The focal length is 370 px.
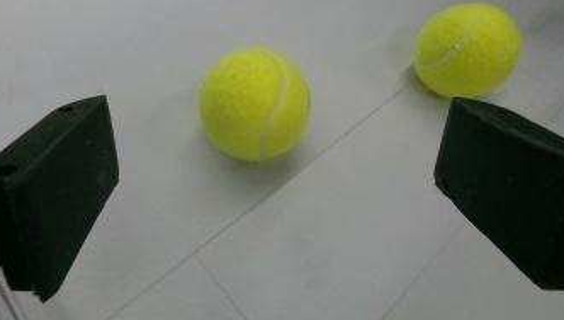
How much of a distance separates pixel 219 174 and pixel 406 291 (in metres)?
0.13

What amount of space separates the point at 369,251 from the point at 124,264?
138mm

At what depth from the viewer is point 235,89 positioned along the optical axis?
0.623ft

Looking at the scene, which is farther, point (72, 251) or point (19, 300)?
point (19, 300)

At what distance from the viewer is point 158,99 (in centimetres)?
24.9

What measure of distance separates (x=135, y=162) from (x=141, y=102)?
0.05 metres

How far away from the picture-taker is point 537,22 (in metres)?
0.37

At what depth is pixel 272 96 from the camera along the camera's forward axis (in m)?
0.19

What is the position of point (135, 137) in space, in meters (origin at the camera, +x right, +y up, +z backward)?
(-0.095, 0.015, -0.231)

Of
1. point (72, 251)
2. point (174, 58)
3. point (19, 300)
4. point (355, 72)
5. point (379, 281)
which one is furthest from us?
point (355, 72)

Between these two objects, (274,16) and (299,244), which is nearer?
(299,244)

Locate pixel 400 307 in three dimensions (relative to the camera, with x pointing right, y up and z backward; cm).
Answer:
(6.4, -8.0, -20.9)

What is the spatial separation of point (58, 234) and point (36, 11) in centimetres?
29.0

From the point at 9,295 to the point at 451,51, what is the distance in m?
0.29

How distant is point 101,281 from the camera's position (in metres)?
0.18

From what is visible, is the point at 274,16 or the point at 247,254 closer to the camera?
the point at 247,254

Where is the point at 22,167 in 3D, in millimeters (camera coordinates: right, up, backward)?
(-45, -1, -60)

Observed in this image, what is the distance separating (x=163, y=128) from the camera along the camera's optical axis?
23.8cm

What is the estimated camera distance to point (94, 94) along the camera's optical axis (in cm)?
24.2

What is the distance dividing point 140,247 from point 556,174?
0.18m

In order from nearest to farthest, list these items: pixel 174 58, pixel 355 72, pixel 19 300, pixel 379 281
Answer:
1. pixel 19 300
2. pixel 379 281
3. pixel 174 58
4. pixel 355 72

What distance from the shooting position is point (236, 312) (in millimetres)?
191

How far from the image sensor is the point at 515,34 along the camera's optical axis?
25.2 cm
